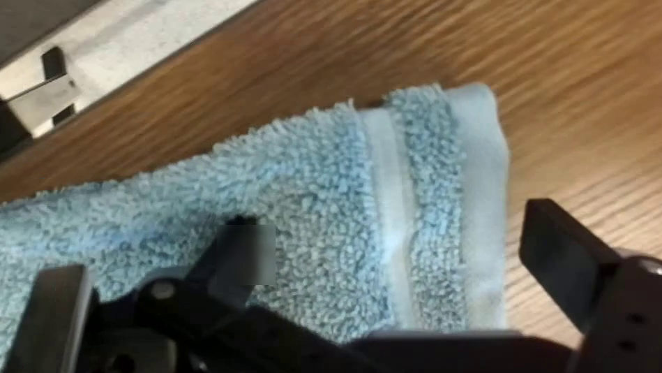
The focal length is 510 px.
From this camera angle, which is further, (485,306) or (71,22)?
(485,306)

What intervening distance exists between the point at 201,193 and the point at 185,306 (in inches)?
1.93

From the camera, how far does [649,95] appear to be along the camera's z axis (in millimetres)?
166

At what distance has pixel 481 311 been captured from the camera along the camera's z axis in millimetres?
164

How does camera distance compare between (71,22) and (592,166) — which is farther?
(592,166)

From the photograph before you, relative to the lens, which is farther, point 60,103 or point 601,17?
point 601,17

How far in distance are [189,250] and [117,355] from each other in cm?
5.2

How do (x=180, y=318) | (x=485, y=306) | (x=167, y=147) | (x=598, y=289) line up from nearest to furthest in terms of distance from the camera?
(x=180, y=318)
(x=598, y=289)
(x=167, y=147)
(x=485, y=306)

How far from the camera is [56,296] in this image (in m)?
0.097

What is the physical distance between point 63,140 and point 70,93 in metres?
0.013

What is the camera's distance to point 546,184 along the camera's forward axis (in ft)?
0.560

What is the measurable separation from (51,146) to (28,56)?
0.024 metres

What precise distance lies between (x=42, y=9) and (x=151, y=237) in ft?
0.216

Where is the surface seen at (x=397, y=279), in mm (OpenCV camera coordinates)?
(20, 27, 155)

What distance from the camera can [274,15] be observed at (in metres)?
0.136

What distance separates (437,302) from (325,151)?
0.059m

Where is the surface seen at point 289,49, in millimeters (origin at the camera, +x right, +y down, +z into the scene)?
(-11, -38, 139)

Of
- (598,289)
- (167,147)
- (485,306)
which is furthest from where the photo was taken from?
(485,306)

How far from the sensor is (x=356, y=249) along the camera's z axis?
0.151m

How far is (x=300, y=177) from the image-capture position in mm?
144

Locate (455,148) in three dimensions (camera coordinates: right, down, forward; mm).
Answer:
(35, -11, 147)

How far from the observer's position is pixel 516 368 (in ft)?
0.287

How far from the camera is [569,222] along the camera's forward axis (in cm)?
13.7
